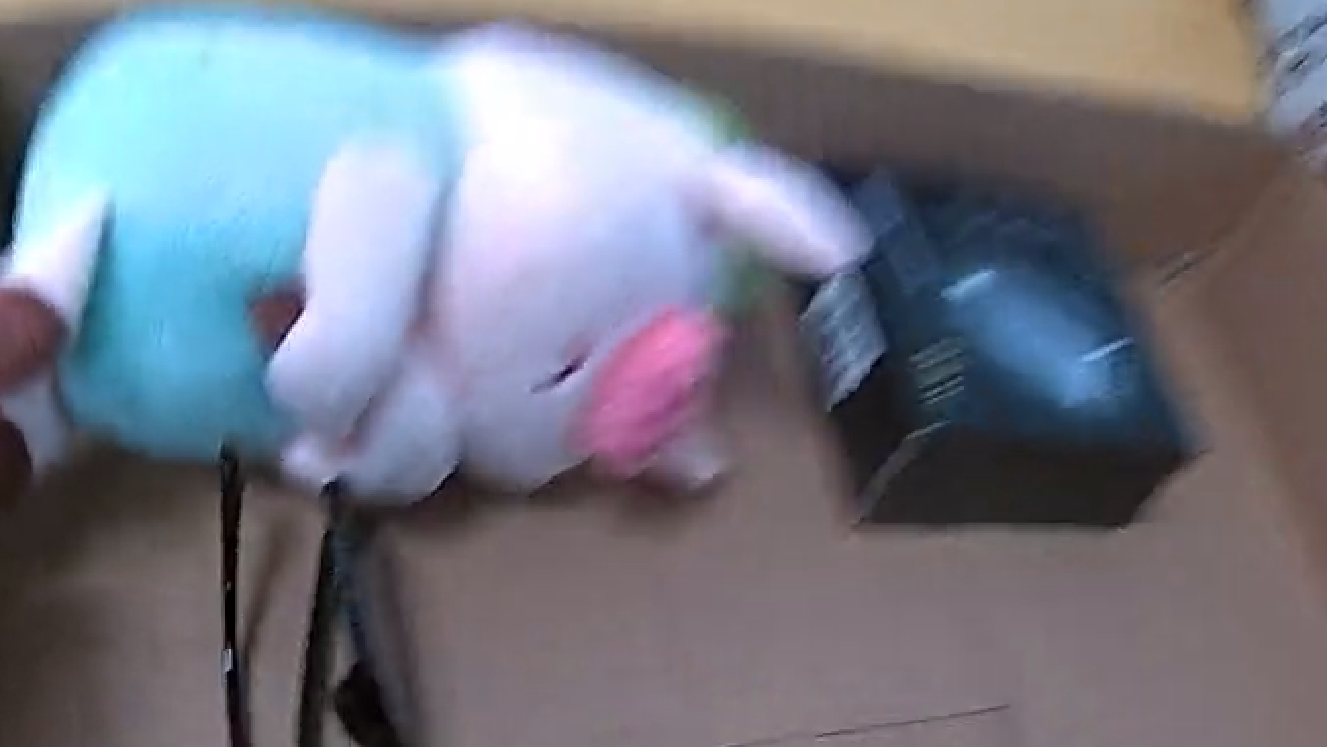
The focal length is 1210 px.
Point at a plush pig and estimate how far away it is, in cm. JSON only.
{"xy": [355, 257], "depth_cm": 23.1}
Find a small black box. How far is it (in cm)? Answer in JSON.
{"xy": [988, 373], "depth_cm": 30.7}
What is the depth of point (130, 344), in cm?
23.6
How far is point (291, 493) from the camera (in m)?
0.29
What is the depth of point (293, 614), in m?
0.27
